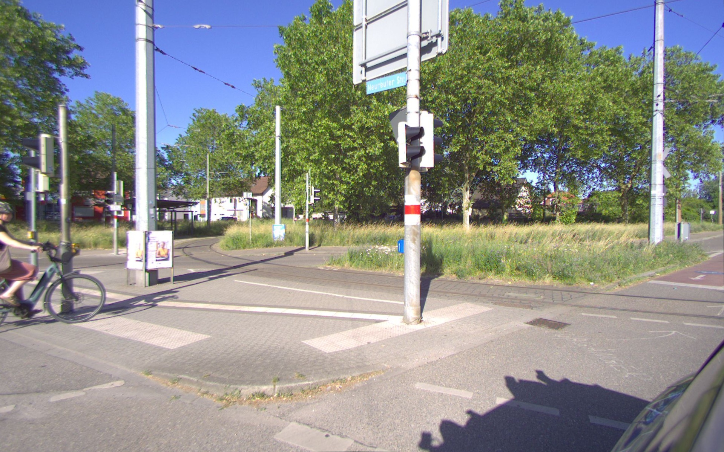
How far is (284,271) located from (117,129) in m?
41.7

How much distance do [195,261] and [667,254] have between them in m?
16.1

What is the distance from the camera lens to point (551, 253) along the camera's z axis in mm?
10235

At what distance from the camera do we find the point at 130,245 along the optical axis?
29.2ft

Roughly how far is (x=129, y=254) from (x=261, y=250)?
8.77m

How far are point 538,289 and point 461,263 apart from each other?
2403mm

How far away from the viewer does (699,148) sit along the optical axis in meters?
32.8

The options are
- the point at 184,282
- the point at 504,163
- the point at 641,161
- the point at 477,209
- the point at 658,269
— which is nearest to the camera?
the point at 184,282

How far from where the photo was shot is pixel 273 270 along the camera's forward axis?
11493 millimetres

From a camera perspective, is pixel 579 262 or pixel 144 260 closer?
pixel 144 260

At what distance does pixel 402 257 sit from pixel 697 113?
35.6 meters

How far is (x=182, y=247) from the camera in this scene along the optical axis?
20.4 m

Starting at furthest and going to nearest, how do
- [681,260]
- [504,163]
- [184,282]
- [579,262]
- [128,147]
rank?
[128,147], [504,163], [681,260], [579,262], [184,282]

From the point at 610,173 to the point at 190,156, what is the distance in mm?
51456

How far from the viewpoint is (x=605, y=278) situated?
895cm

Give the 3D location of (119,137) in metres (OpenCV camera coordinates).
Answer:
(-29.47, -10.10, 46.47)

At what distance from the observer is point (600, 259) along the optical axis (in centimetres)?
983

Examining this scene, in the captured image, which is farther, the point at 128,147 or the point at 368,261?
the point at 128,147

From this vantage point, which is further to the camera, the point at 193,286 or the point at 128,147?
the point at 128,147

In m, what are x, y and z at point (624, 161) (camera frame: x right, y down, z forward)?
(27.83, -6.08, 39.01)

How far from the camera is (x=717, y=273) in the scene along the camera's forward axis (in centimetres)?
1059

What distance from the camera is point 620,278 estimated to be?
353 inches

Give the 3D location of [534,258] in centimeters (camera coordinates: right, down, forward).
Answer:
(462, 92, 975)
